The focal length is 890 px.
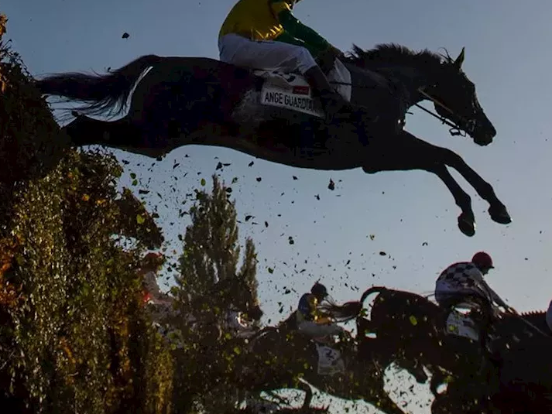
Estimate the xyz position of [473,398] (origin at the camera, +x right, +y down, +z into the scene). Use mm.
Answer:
(2174, 2114, 9845)

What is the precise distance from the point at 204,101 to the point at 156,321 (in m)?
4.83

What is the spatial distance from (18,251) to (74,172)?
1.12 metres

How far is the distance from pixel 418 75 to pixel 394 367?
407 centimetres

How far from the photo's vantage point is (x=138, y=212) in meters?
7.55

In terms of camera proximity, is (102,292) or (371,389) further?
(371,389)

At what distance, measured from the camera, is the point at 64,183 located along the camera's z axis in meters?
6.44

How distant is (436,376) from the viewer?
10975 mm

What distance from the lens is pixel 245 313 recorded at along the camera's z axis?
49.5 feet

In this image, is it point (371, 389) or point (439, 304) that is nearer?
point (439, 304)

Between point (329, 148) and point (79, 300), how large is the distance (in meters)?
2.86

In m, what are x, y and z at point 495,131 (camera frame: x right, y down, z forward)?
(2.38, -0.82, 9.66)

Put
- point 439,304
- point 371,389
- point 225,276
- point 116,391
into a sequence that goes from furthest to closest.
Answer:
point 225,276
point 371,389
point 439,304
point 116,391

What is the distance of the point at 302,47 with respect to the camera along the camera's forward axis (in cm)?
785

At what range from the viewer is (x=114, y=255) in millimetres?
7195

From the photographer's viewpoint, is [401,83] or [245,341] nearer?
[401,83]

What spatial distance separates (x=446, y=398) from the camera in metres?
10.8

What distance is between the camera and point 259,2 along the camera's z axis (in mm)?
7947

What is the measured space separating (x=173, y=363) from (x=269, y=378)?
115 inches

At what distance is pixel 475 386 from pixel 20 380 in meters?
5.63

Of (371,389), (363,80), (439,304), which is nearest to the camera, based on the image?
(363,80)

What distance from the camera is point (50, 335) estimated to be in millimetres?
5906

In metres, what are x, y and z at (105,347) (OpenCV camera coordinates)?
(-1.32, 1.08, 6.88)
